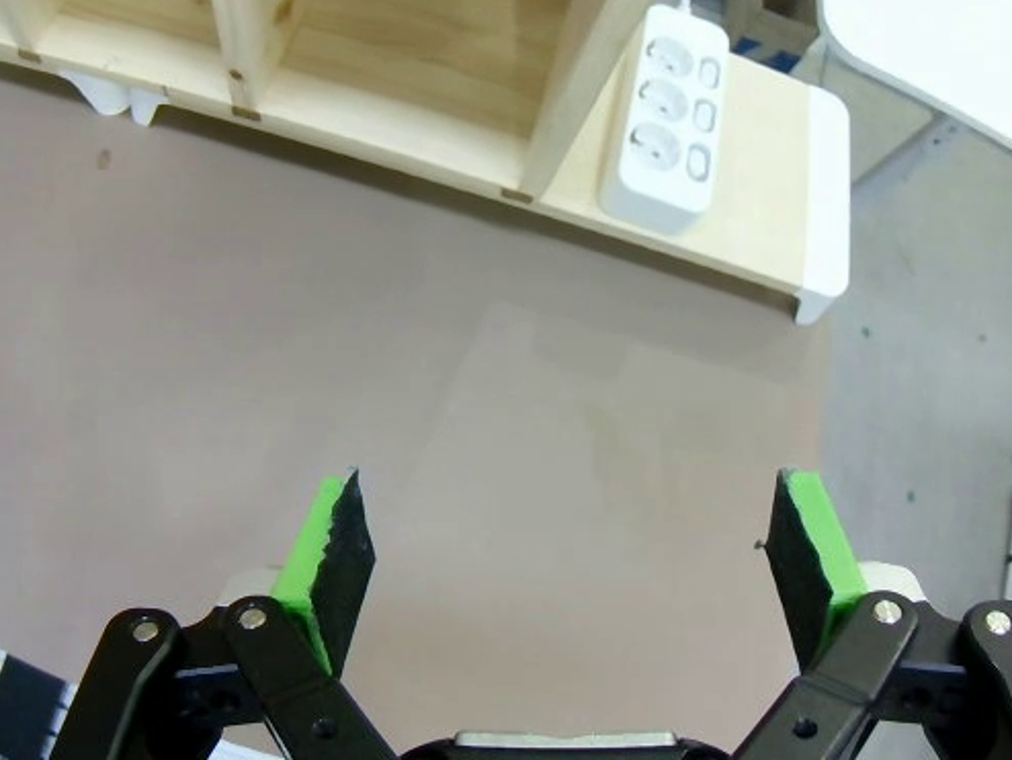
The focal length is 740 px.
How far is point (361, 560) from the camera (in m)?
0.13
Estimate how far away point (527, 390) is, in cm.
50.8
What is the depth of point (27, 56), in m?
0.43
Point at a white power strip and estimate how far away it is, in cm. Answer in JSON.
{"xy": [660, 177], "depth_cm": 48.7}
